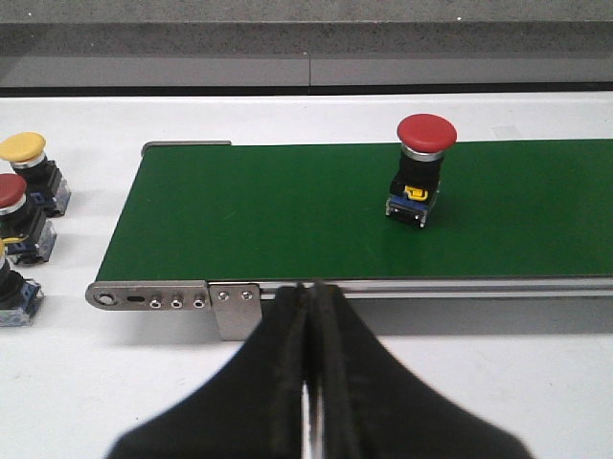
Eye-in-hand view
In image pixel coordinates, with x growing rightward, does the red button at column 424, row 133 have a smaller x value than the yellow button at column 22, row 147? no
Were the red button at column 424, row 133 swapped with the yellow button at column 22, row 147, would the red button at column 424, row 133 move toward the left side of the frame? yes
